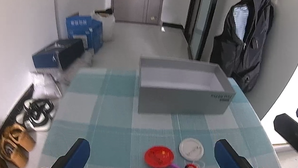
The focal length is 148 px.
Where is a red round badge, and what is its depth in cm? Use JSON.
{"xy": [159, 156], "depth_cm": 20.4}
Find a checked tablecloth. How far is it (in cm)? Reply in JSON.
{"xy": [113, 128], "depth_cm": 24.0}
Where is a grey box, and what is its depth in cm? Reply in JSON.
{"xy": [183, 89], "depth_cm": 23.4}
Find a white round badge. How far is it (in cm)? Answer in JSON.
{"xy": [191, 149], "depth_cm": 22.5}
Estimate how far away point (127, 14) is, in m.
2.164
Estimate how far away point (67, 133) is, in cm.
21.6
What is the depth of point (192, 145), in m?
0.230
